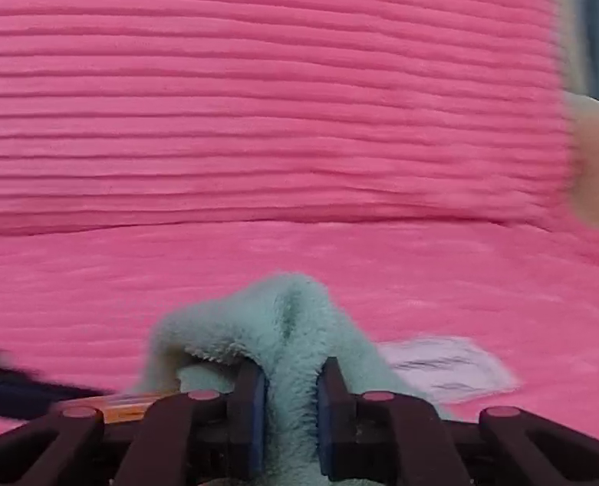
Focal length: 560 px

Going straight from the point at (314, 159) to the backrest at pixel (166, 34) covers 0.187 metres.
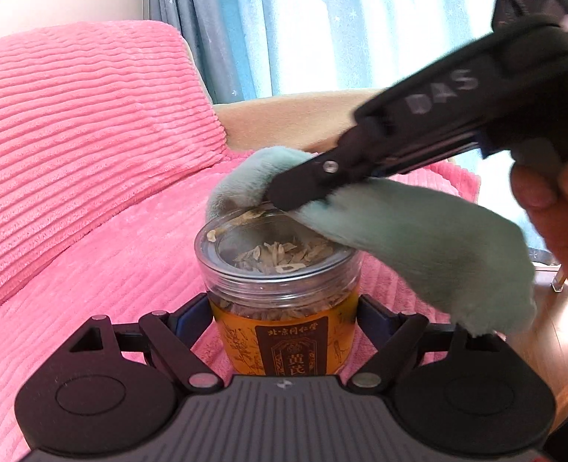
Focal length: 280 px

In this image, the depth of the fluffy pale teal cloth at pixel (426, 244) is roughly 0.092 metres.
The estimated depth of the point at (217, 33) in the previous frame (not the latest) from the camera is 0.512 metres.
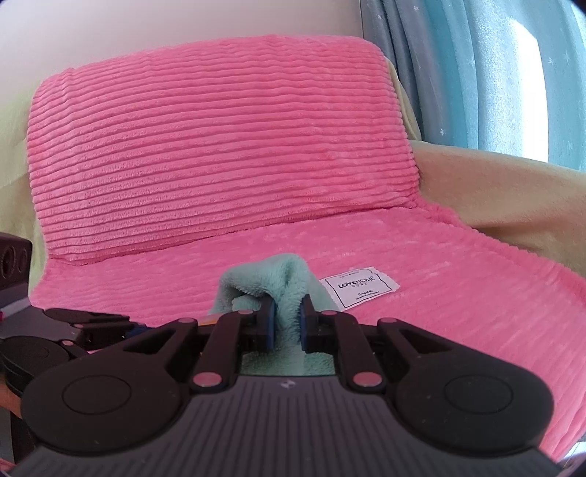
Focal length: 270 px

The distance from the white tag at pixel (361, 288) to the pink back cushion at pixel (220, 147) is 0.361 metres.
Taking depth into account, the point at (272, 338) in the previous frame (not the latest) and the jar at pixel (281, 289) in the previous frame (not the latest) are 0.025 metres apart.
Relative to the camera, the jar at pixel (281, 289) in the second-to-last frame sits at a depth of 0.102 metres.
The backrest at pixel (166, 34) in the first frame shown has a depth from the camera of 0.497 metres.
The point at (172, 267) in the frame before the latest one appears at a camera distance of 0.279 metres.
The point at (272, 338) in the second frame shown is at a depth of 0.110 metres.
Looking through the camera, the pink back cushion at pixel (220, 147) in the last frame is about 0.496 metres away.
